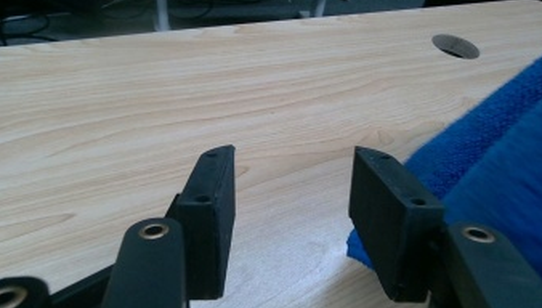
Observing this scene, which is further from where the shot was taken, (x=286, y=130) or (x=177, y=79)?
(x=177, y=79)

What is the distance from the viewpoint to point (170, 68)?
10.89 inches

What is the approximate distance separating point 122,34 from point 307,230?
5.089ft

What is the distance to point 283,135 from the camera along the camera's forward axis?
24.0cm

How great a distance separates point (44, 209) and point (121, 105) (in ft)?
0.29

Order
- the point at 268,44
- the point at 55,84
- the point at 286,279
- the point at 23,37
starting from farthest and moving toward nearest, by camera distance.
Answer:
the point at 23,37 → the point at 268,44 → the point at 55,84 → the point at 286,279

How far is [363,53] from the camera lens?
334 millimetres

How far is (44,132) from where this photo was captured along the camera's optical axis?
212 millimetres

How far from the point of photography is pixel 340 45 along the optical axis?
33.8 centimetres

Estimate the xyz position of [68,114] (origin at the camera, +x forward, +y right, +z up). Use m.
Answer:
(0.226, -0.135, 0.026)

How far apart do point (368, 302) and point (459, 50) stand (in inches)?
12.07

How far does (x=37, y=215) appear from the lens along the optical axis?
0.569 feet

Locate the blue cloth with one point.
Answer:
(529,172)

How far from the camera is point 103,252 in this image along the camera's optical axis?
16.5 centimetres

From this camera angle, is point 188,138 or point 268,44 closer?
point 188,138

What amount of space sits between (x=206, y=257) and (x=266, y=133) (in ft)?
0.55

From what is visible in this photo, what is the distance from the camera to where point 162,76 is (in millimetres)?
268

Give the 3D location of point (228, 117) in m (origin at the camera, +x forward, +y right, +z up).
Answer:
(0.245, -0.030, 0.025)
